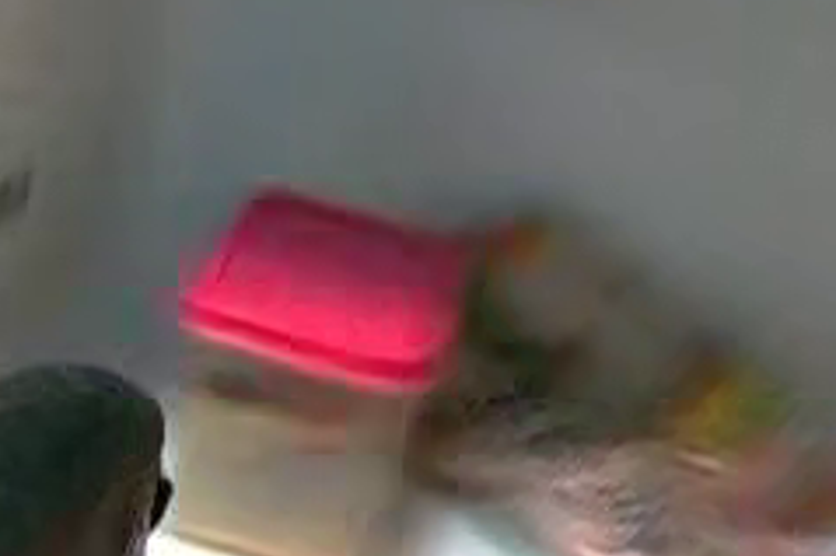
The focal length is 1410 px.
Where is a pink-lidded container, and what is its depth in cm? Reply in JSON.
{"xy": [323, 309], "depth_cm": 34.9}
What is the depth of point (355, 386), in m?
0.344
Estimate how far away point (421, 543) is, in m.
0.376
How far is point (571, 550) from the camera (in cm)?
37.6
